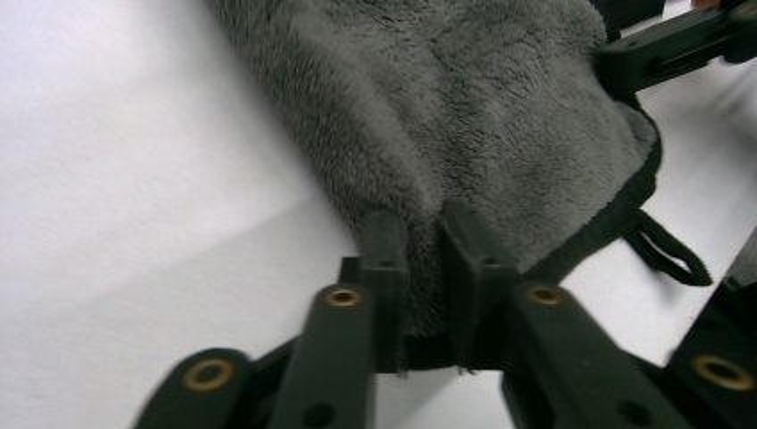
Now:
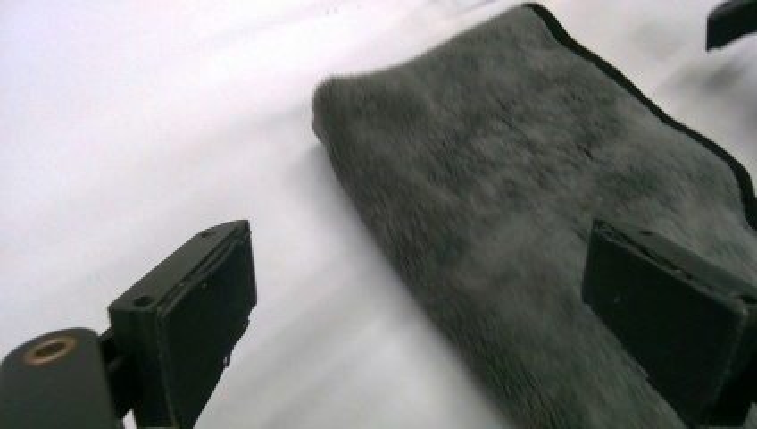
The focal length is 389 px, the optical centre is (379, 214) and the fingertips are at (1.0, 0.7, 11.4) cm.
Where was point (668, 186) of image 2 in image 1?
[537, 15]
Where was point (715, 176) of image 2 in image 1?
[586, 22]
